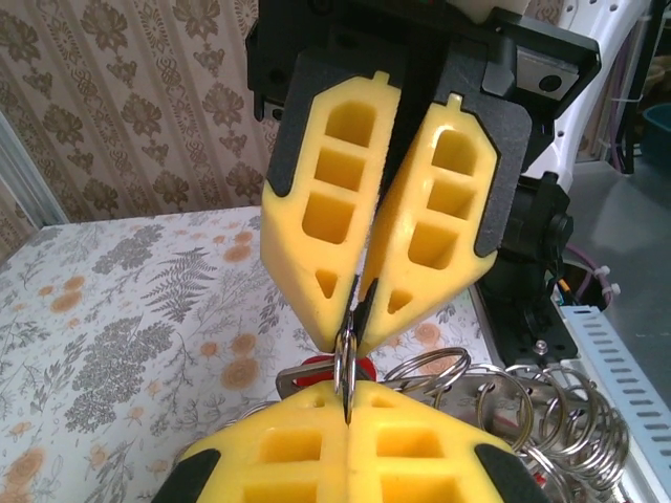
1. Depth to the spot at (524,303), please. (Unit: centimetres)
It's about 42.2 cm away.
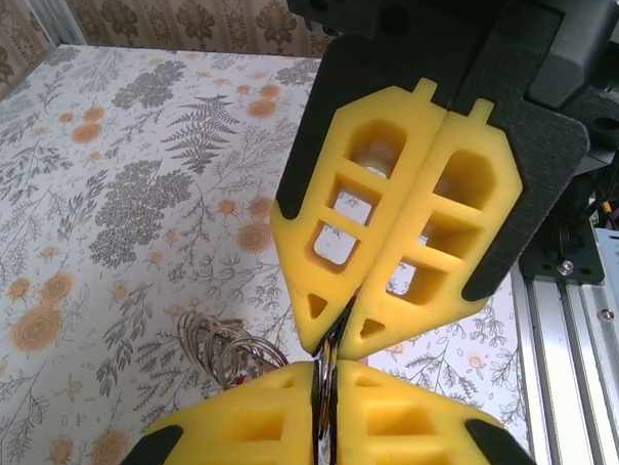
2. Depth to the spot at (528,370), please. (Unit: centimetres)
It's about 32.4 cm away.
